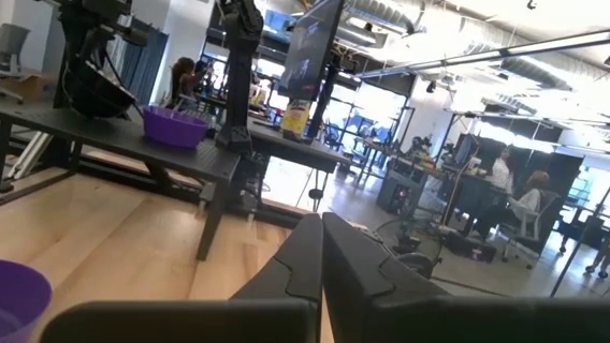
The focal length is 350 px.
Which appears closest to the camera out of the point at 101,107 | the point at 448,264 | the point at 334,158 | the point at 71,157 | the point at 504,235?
the point at 101,107

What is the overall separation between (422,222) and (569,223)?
5.176 ft

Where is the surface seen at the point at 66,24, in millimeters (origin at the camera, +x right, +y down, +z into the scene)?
(-362, -224, 509)

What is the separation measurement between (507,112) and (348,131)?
1.99 metres

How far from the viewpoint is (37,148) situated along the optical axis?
61.9cm

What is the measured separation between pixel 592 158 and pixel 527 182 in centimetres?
71.0

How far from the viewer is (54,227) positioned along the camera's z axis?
474 millimetres

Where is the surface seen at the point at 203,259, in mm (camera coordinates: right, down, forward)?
(-153, 133, 522)

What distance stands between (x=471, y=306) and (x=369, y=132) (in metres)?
4.52

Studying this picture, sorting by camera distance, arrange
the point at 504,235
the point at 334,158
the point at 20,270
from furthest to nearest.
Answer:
1. the point at 504,235
2. the point at 334,158
3. the point at 20,270

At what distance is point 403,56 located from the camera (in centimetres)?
460.9

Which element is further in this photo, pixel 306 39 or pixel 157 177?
pixel 306 39

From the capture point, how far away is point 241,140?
72.1 cm

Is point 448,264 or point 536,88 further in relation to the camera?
point 536,88

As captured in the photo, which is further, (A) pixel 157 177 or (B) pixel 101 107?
(A) pixel 157 177

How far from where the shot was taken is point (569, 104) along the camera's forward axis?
429.5 centimetres

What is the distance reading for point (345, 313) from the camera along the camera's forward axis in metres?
0.08

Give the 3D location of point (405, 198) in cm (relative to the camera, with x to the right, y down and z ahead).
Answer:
(112.1, 30.7, 399.8)

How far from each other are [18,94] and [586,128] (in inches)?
249.01

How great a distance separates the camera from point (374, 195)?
14.039ft

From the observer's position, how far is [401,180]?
13.433ft

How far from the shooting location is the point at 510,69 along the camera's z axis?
4255mm

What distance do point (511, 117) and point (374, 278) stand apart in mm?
4910
